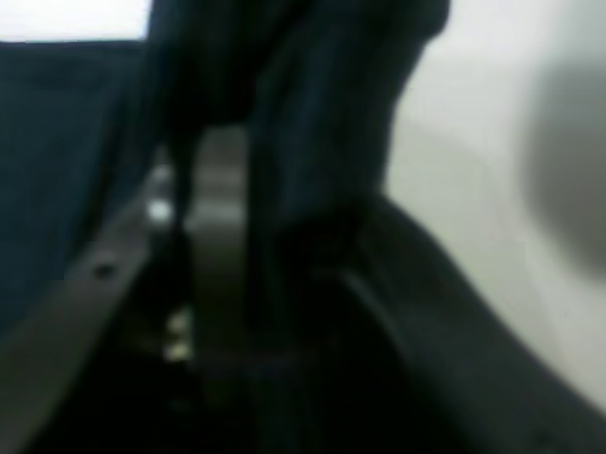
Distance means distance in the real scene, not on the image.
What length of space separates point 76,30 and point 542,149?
256 millimetres

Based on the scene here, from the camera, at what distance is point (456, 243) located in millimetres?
230

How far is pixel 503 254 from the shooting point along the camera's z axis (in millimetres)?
222

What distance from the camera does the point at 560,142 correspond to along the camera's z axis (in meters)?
0.215

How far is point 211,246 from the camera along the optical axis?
9.2cm

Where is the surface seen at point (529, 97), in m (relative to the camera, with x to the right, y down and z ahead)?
(0.074, -0.043, 0.221)

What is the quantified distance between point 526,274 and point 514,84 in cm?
6.3

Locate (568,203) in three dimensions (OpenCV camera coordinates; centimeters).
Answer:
(8.2, -0.8, 21.3)

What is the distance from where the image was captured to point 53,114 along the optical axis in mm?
340

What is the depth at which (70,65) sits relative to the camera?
1.122 ft

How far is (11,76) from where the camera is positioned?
368mm

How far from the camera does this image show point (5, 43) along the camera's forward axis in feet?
1.251

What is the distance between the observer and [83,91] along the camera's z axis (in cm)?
33.1

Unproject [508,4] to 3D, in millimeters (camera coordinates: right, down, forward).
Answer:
(69, -76, 228)

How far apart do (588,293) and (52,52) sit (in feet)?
0.954
